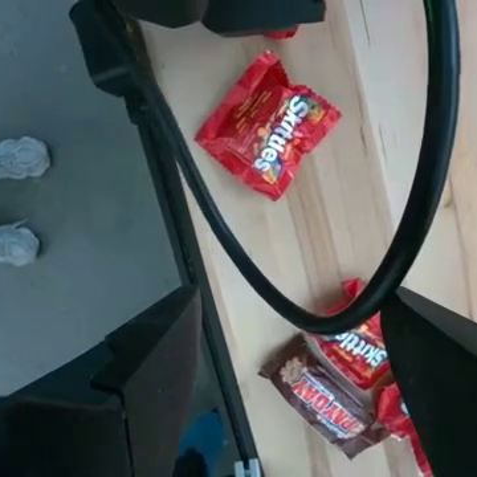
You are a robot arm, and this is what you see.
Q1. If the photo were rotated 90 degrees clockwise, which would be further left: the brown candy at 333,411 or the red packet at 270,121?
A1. The brown candy

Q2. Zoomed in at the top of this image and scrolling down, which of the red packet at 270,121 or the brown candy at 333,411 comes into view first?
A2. The red packet

